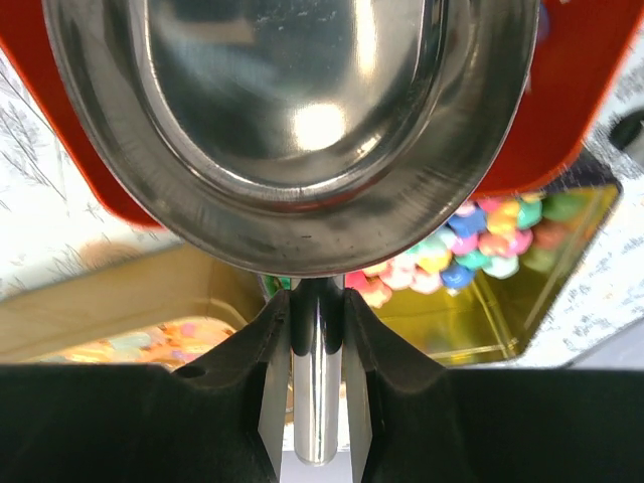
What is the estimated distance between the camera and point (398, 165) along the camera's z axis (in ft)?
0.38

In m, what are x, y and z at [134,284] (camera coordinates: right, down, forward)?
(-0.111, 0.023, 0.233)

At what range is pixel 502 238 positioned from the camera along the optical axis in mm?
242

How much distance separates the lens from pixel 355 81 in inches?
4.30

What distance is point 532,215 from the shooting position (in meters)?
0.23

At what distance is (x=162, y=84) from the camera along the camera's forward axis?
102 millimetres

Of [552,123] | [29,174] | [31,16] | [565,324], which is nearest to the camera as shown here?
[31,16]

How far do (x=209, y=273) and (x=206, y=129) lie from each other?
0.13m

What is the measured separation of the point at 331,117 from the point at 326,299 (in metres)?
0.05

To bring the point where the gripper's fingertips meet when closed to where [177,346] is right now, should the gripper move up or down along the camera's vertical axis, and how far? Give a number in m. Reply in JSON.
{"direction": "down", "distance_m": 0.059}

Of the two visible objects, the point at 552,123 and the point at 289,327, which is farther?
the point at 552,123

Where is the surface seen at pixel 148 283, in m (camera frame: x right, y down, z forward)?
(-0.102, 0.022, 0.230)

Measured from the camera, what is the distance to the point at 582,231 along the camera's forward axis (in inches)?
8.20

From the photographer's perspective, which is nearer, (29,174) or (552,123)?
(552,123)

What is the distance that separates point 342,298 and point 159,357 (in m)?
0.25

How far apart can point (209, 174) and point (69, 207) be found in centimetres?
15.1

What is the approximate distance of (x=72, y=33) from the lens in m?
0.09

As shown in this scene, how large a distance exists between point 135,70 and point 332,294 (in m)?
0.08

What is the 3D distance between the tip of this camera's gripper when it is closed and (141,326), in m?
0.12

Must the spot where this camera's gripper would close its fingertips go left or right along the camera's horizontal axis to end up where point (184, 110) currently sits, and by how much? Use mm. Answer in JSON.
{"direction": "left", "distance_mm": 36}

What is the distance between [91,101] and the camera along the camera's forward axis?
3.55 inches

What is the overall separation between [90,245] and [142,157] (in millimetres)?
171

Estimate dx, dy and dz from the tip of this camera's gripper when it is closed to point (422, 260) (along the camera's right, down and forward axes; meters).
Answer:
(0.066, -0.010, 0.106)

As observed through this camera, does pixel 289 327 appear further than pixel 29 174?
No

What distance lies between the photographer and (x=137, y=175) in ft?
0.33

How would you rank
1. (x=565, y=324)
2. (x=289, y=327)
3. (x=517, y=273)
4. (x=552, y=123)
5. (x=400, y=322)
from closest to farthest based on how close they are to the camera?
(x=289, y=327) < (x=552, y=123) < (x=517, y=273) < (x=400, y=322) < (x=565, y=324)

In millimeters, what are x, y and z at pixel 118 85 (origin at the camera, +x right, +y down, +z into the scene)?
(-50, -39, 95)
